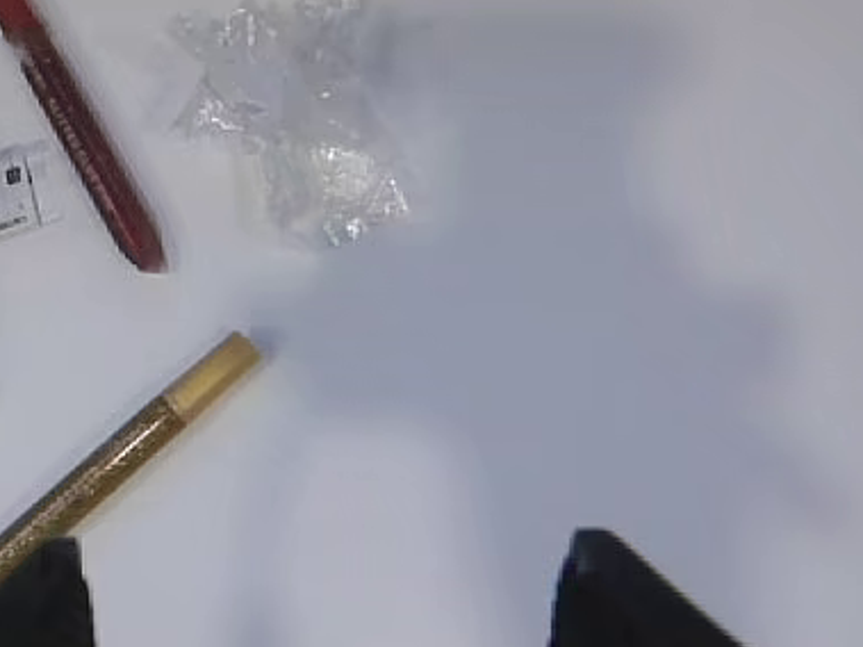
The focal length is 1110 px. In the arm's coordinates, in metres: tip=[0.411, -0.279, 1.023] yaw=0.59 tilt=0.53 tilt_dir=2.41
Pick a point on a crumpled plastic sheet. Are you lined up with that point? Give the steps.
Crumpled plastic sheet: pixel (290, 110)
Going straight down, the gripper lands at: (410, 473)
Error right in the picture ≈ -0.039 m
Error up in the picture ≈ 0.122 m
Picture right, in the arm's axes = (cos(yaw), sin(yaw)) = (cos(0.59), sin(0.59)) = (0.831, 0.556)
Picture up, in the arm's axes = (-sin(yaw), cos(yaw)) = (-0.556, 0.831)
Move = error right × picture right + error up × picture up = -0.039 × (0.831, 0.556) + 0.122 × (-0.556, 0.831) = (-0.100, 0.080) m
Target = tip + move = (0.411, -0.279) + (-0.100, 0.080) = (0.311, -0.199) m
Distance to move = √((-0.100)² + 0.080²) = 0.128 m
Lined up (within 0.02 m)? 0.128 ≥ 0.02, so no
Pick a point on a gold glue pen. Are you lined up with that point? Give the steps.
Gold glue pen: pixel (101, 472)
Going straight down, the gripper lands at: (410, 473)
Error right in the picture ≈ -0.098 m
Error up in the picture ≈ 0.001 m
Picture right, in the arm's axes = (cos(yaw), sin(yaw)) = (cos(0.59), sin(0.59)) = (0.831, 0.556)
Picture up, in the arm's axes = (-sin(yaw), cos(yaw)) = (-0.556, 0.831)
Move = error right × picture right + error up × picture up = -0.098 × (0.831, 0.556) + 0.001 × (-0.556, 0.831) = (-0.082, -0.054) m
Target = tip + move = (0.411, -0.279) + (-0.082, -0.054) = (0.329, -0.333) m
Distance to move = √((-0.082)² + (-0.054)²) = 0.098 m
Lined up (within 0.02 m)? 0.098 ≥ 0.02, so no
